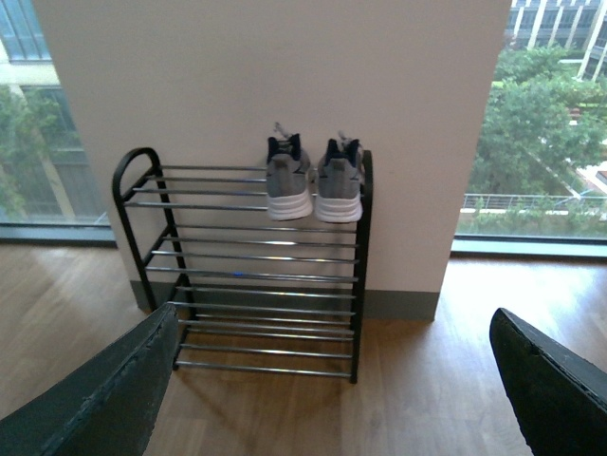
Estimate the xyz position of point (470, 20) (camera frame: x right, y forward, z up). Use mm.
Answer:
(266, 596, 338)

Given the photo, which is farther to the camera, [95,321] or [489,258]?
[489,258]

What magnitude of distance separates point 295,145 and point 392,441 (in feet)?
2.116

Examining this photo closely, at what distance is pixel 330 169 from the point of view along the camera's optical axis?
1.890 ft

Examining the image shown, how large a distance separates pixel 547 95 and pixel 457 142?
0.623 metres

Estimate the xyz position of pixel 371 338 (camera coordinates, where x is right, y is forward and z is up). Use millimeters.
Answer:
(182, 1019, -286)

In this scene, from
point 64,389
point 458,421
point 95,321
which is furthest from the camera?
point 95,321

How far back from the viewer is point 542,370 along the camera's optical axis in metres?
0.080

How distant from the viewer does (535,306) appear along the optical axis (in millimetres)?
1127

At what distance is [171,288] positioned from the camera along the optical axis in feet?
3.507

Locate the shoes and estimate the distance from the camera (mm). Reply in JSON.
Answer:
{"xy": [337, 185], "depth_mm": 586}

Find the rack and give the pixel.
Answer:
(266, 256)

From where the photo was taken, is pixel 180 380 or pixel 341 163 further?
pixel 180 380

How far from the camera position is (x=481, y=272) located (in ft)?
4.141

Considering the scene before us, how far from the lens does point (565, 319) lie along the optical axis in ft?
3.559

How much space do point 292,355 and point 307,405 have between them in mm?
135

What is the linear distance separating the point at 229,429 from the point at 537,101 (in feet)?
4.013

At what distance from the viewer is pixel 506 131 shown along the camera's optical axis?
1.175 m

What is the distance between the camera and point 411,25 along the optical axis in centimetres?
60.4
